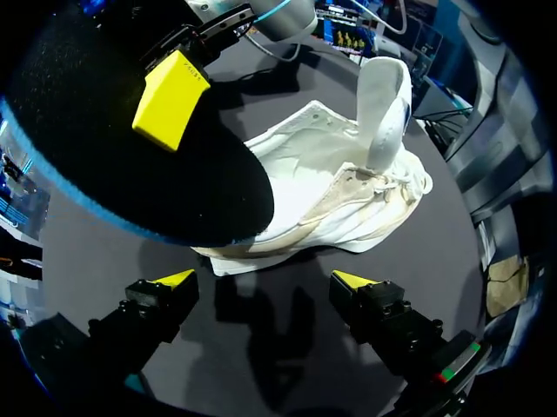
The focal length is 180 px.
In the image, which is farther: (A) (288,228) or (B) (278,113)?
(B) (278,113)

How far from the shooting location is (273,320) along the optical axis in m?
0.161

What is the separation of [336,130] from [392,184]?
0.202ft

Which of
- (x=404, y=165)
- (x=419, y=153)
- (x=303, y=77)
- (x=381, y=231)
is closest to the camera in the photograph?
(x=404, y=165)

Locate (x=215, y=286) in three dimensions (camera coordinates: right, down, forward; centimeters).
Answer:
(-6.0, 8.1, 17.3)

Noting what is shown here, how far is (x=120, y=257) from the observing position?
0.582ft

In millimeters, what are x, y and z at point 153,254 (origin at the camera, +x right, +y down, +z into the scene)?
(-143, 56, 183)

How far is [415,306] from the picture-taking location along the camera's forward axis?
0.512ft

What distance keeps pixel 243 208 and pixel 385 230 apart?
0.145 metres

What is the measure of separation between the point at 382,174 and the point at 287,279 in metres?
0.133

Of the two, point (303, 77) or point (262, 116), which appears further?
point (303, 77)

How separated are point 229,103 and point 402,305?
13.86 inches

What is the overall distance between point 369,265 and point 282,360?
14.2 centimetres

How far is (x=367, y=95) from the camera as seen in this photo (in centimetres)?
9.7

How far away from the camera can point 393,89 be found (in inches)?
2.81

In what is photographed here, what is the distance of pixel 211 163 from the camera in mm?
75

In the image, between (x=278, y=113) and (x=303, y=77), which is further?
(x=303, y=77)

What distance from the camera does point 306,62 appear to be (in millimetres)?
382

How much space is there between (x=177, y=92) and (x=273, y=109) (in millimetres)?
259

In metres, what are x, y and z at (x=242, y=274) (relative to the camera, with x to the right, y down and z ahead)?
(-0.031, 0.068, 0.179)

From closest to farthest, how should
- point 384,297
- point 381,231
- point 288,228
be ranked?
point 384,297 < point 288,228 < point 381,231

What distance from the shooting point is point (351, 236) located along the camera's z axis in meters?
0.144

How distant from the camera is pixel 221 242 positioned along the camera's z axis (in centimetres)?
7.3
